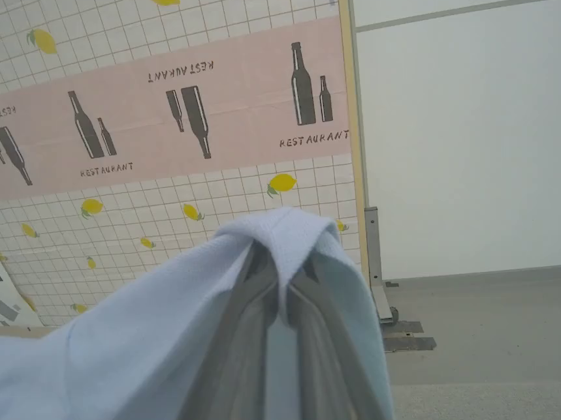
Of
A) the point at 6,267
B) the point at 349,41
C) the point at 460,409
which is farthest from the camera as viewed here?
the point at 6,267

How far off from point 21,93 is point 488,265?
1.41m

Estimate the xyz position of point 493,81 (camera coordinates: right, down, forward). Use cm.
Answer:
(53.1, -32.1, 79.9)

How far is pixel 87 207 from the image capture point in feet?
2.95

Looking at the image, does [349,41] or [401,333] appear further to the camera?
[401,333]

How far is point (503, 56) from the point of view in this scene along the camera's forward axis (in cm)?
77.2

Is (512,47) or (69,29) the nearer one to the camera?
(69,29)

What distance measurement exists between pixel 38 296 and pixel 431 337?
50.52 inches

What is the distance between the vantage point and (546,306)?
3.029ft

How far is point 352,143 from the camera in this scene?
2.365ft

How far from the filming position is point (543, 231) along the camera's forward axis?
0.95 metres

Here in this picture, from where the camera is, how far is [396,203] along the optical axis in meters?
0.97

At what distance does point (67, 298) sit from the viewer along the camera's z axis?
107.8cm

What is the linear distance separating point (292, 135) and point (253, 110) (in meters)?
0.11

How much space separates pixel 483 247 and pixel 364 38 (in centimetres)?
71.1

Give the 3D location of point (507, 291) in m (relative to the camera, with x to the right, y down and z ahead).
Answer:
(0.702, 0.253, 1.005)

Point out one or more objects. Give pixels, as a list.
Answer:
- garment (49, 374)

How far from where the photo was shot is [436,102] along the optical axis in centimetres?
83.7
